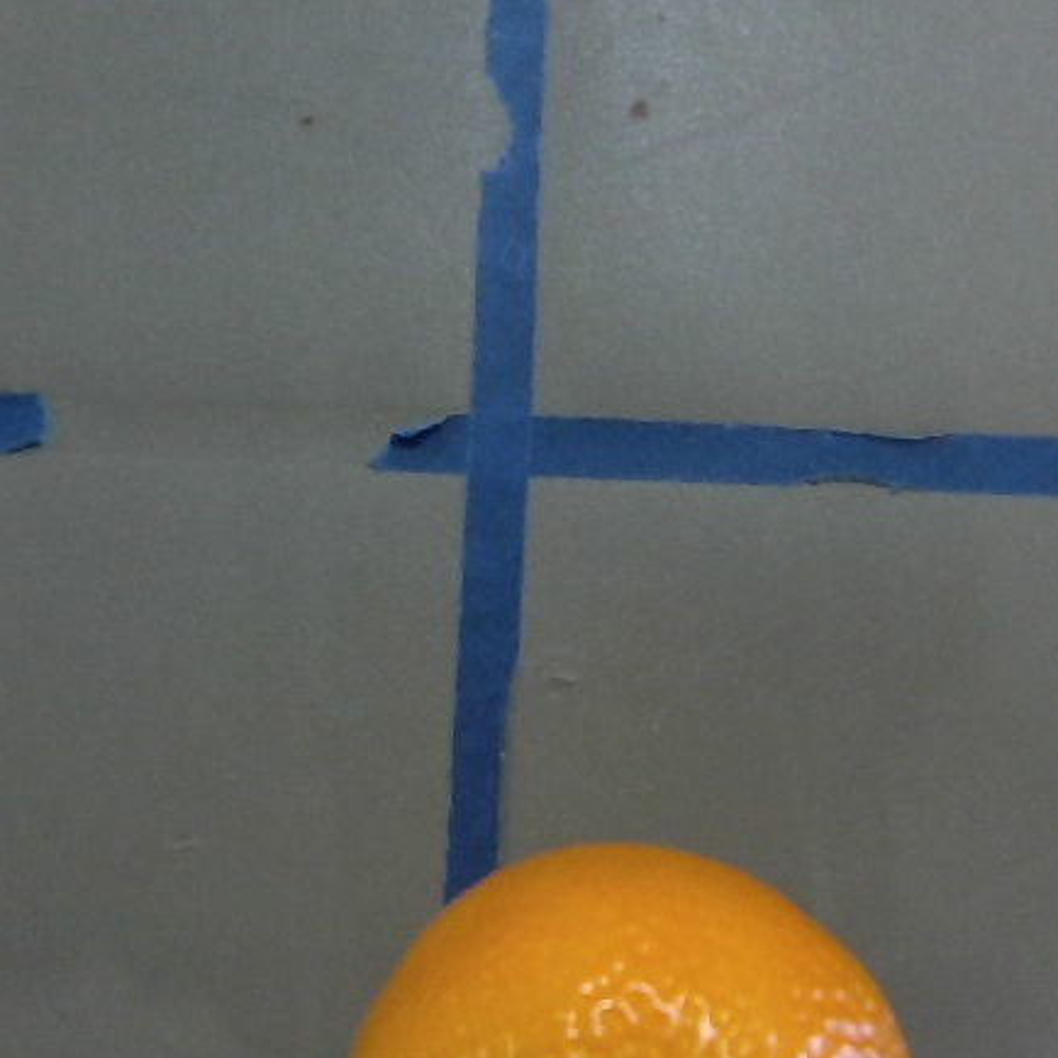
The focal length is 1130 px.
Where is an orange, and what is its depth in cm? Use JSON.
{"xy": [617, 973], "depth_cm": 12.7}
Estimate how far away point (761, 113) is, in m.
0.188
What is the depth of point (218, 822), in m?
0.174
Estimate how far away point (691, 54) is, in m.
0.188
